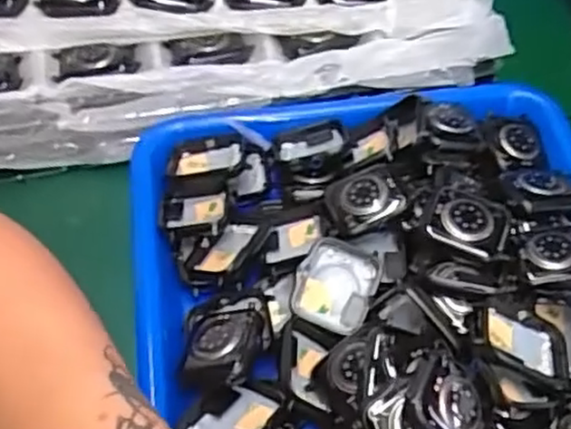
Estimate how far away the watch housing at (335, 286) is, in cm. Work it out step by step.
Opposite edges: (352, 245), (317, 326)
Real span ≈ 4.3 cm
Span in pixels = sqrt((352 - 317)^2 + (326 - 245)^2) = 88 px
Focal length ≈ 720 px
Depth = focal length * real span / span in pixels = 720 * 4.3 / 88 = 35.2 cm
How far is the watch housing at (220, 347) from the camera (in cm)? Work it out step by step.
Opposite edges: (224, 297), (224, 385)
Real span ≈ 4.1 cm
Span in pixels = 385 - 297 = 88 px
Depth = focal length * real span / span in pixels = 720 * 4.1 / 88 = 33.5 cm
